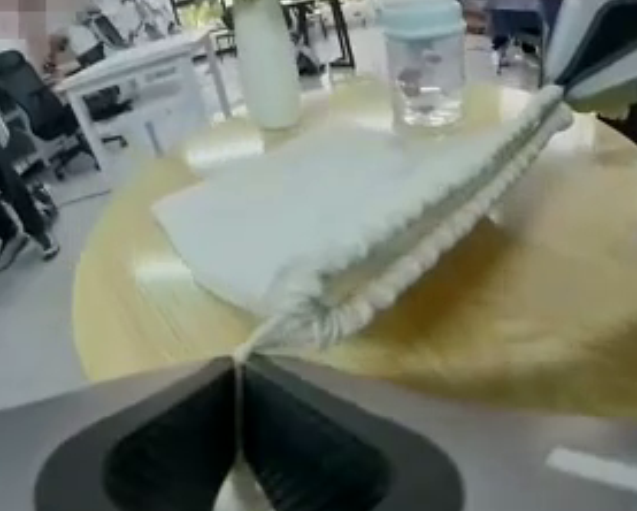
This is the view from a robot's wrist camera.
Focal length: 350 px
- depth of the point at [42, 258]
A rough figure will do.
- Maybe 157 centimeters.
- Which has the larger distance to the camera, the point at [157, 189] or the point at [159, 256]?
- The point at [157, 189] is farther.
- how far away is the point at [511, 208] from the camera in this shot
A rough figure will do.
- I'd estimate 28 centimeters.
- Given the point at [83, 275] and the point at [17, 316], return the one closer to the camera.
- The point at [83, 275], it seems.
